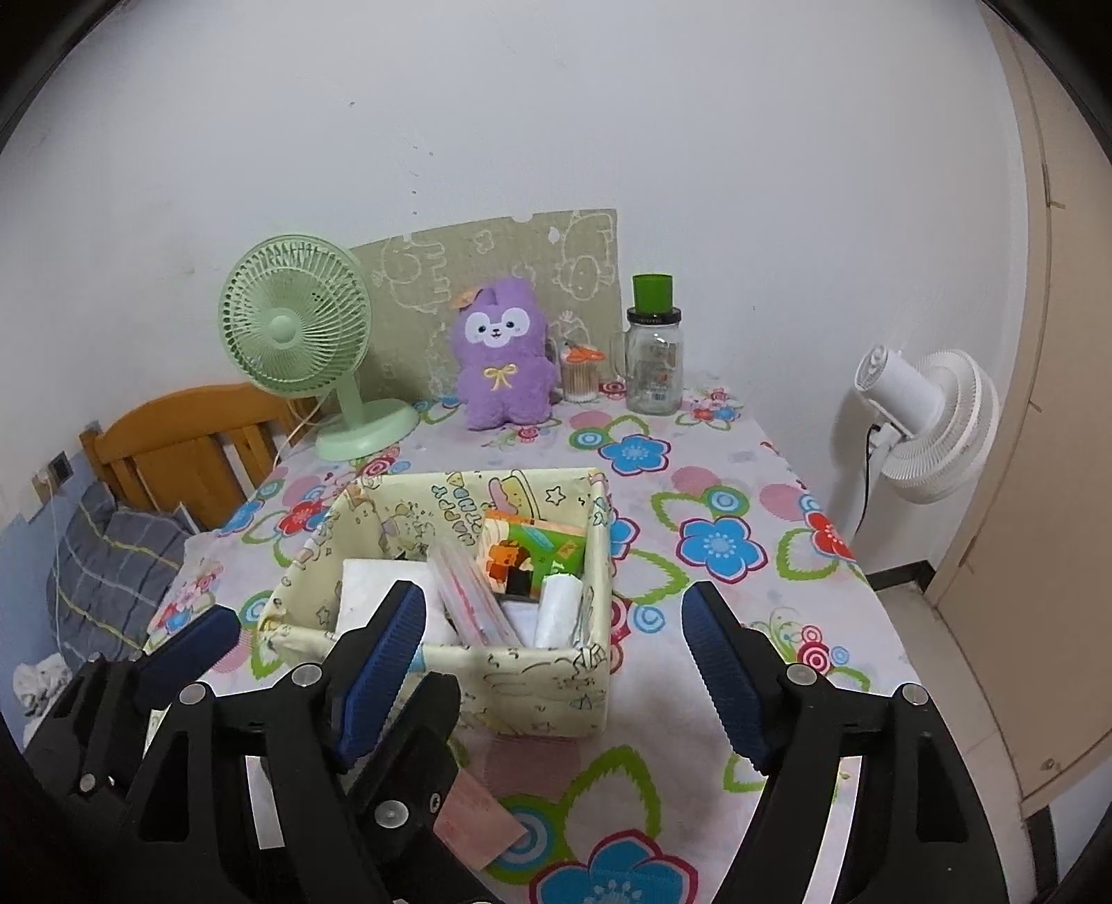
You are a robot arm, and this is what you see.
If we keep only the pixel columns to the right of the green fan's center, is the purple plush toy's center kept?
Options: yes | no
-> yes
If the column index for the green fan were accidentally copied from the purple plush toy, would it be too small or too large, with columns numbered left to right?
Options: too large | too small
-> too large
